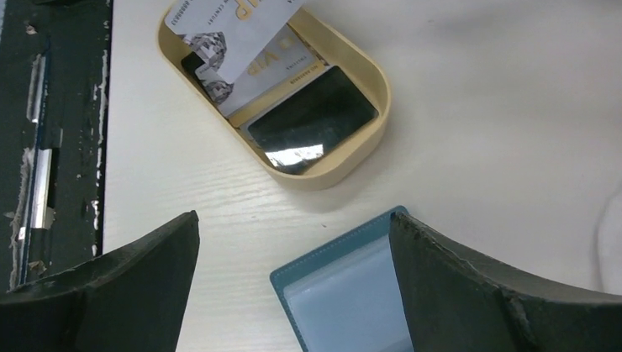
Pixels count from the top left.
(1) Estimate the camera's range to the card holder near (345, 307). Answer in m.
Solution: approx. 0.229 m
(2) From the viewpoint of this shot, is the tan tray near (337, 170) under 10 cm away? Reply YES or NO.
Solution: NO
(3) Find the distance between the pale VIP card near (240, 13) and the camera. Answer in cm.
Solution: approx. 20.6 cm
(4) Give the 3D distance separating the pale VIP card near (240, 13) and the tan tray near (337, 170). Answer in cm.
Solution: approx. 11.0 cm
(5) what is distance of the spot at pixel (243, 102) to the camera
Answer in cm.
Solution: approx. 28.4 cm
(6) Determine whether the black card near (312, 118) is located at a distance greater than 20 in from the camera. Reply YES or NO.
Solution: NO
